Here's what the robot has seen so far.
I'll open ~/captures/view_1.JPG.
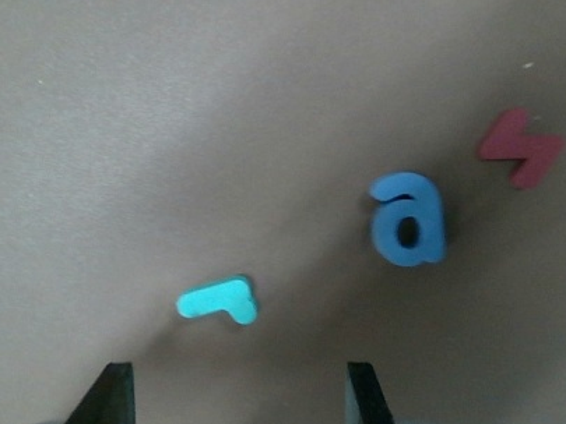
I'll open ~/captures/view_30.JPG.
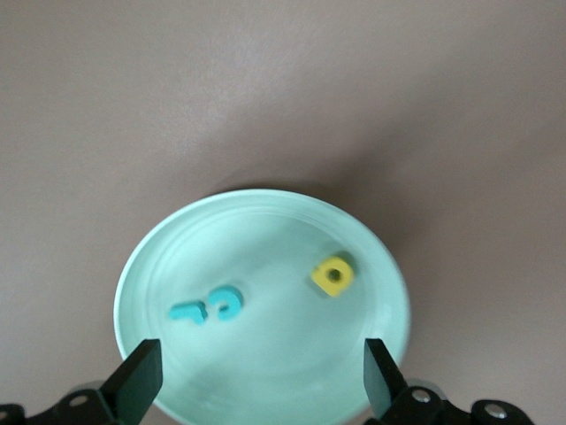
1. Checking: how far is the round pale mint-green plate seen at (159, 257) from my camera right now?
22.4 cm.
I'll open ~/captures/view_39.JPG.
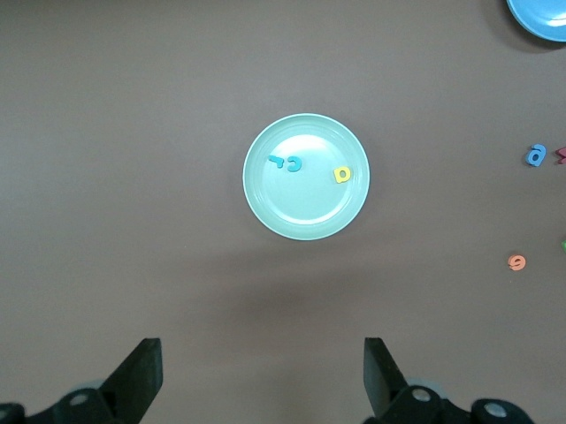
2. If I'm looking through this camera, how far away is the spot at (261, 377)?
60.5 cm.
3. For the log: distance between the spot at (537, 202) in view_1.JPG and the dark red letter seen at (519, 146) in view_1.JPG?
2.4 cm.
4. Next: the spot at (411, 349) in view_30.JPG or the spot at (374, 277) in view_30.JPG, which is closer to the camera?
The spot at (374, 277) in view_30.JPG.
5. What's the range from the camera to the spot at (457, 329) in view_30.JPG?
26.5 cm.
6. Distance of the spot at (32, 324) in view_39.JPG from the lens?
59.0 cm.
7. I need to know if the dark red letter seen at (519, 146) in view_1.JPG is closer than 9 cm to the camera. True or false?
False.
